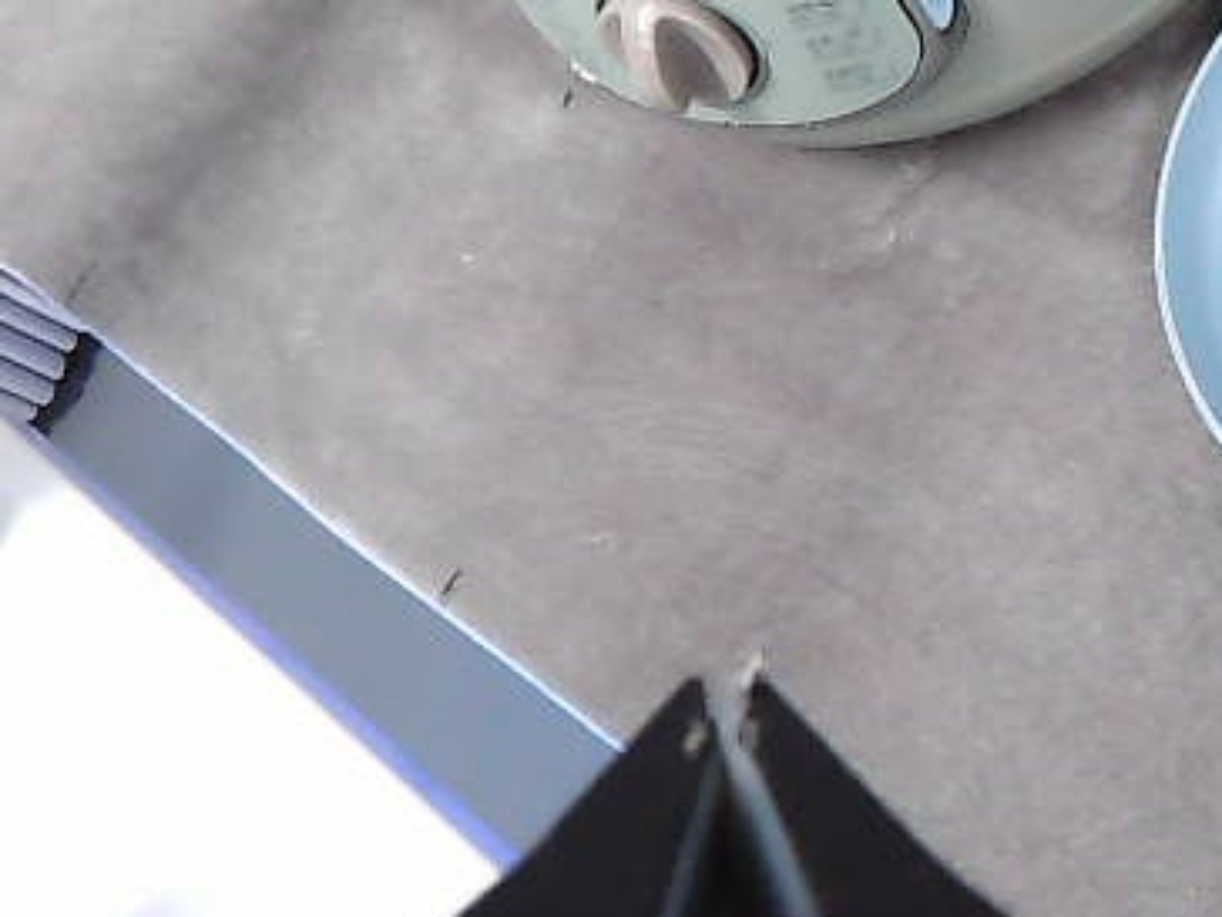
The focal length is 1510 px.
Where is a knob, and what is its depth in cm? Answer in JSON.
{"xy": [686, 58], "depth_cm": 35.3}
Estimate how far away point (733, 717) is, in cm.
12.3
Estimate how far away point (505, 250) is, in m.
0.474
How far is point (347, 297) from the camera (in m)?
0.496
